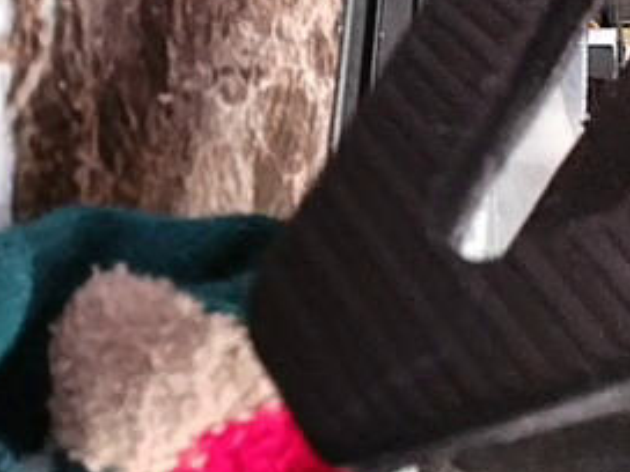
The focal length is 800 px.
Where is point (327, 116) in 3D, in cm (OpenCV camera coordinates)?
(0.3, -2.2, 14.7)

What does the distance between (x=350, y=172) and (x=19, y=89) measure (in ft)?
0.13

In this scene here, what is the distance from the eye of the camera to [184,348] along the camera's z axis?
0.06m

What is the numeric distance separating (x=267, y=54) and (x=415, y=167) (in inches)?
2.98

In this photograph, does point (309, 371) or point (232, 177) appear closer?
point (309, 371)

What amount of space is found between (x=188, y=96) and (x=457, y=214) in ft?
0.20

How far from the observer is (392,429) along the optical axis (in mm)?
50

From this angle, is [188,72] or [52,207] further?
[188,72]

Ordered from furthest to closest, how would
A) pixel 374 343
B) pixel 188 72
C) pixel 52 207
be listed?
pixel 188 72 → pixel 52 207 → pixel 374 343

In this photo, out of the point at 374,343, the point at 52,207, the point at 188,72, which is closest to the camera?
the point at 374,343

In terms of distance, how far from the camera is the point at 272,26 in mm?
125

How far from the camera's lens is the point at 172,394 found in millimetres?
64

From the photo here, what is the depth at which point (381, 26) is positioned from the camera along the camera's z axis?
0.17m

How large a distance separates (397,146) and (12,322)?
36 millimetres

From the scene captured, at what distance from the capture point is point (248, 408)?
0.07 metres

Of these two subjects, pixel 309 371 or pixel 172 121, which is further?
pixel 172 121

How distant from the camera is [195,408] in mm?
65

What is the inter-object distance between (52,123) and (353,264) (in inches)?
1.67

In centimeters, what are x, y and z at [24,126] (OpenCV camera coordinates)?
(-2.9, -1.1, 7.6)

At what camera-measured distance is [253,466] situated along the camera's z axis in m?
0.07

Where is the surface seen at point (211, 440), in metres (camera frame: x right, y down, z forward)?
(-0.009, 0.018, 0.066)

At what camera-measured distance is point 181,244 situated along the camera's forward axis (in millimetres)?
78

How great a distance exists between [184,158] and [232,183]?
14 millimetres
